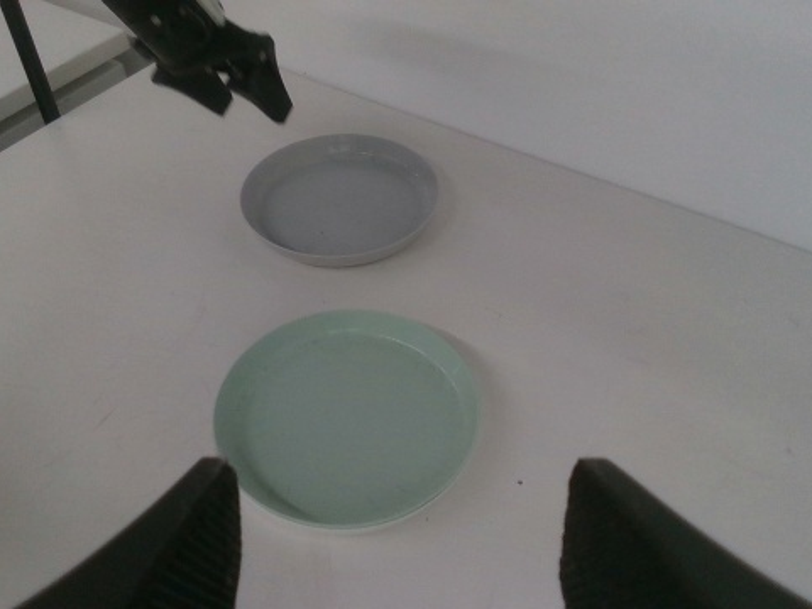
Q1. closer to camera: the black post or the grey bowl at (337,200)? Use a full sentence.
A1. Of the black post and the grey bowl at (337,200), the camera is closer to the grey bowl.

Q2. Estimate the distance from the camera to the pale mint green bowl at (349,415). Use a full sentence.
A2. The camera sees the pale mint green bowl at (349,415) at a depth of 543mm.

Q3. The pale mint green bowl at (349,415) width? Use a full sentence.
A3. Measured across, the pale mint green bowl at (349,415) comes to 183mm.

